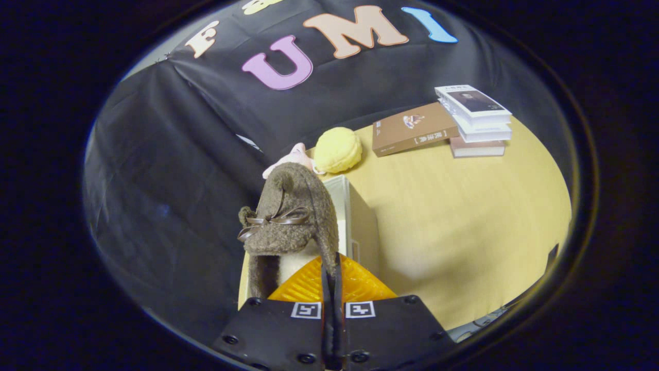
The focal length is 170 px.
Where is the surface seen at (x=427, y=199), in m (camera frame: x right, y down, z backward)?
(0.222, 0.019, -0.359)

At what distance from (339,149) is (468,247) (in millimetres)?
444

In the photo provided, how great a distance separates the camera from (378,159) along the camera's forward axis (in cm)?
49.8

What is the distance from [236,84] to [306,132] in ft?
1.674

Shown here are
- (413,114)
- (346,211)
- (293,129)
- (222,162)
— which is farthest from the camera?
(293,129)

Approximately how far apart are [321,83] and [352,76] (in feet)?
0.477

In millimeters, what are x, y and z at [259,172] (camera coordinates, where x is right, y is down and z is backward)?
(-431, -131, -907)

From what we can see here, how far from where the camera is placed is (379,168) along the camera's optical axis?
0.479 meters

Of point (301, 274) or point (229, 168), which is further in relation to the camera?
point (229, 168)

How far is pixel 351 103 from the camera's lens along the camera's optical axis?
687mm

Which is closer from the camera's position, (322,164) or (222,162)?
(322,164)

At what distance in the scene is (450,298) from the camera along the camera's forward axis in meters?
0.204

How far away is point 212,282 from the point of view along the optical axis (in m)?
0.430

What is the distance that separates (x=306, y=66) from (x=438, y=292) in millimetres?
963

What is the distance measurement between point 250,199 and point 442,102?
0.975m

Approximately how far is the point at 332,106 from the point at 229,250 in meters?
0.873

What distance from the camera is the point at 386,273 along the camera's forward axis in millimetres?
311

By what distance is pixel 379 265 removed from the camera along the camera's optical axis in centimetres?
32.8

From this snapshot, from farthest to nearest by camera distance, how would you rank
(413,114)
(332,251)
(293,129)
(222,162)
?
(293,129)
(222,162)
(413,114)
(332,251)

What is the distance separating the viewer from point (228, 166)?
71.6 centimetres

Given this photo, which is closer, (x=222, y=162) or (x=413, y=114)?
(x=413, y=114)

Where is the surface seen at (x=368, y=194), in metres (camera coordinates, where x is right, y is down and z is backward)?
(0.094, 0.008, -0.452)

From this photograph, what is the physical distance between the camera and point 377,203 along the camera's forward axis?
422mm
